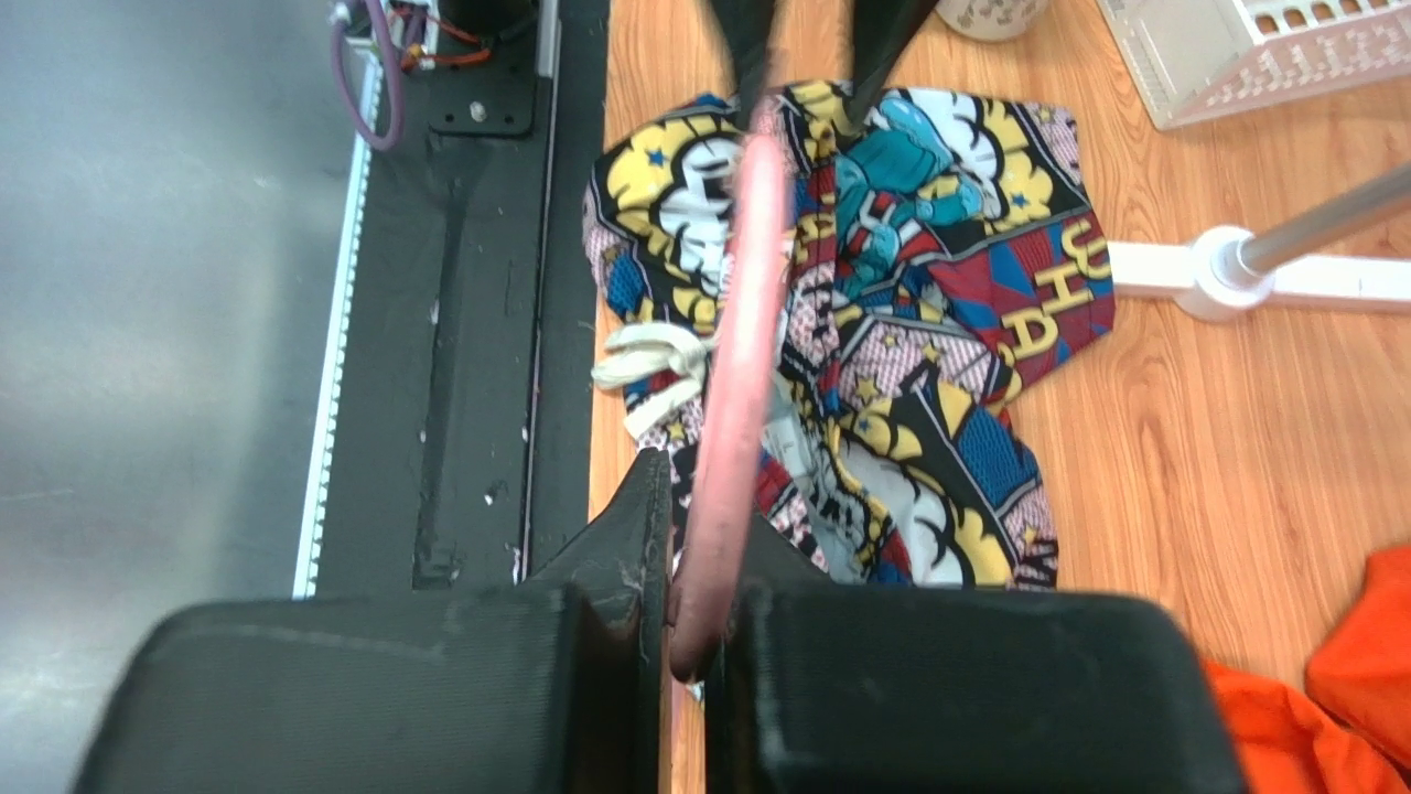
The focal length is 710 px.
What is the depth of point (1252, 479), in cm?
45.1
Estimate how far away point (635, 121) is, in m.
0.496
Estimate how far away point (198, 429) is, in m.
0.427
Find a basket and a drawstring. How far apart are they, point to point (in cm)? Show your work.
Basket: pixel (1227, 56), depth: about 44.5 cm
Drawstring: pixel (654, 349), depth: about 42.1 cm
Difference across the image: about 40.7 cm
Depth difference = 44.5 - 42.1 = 2.4 cm
Distance = sqrt(difference across the image^2 + depth difference^2) = sqrt(40.7^2 + 2.4^2) = 40.8 cm
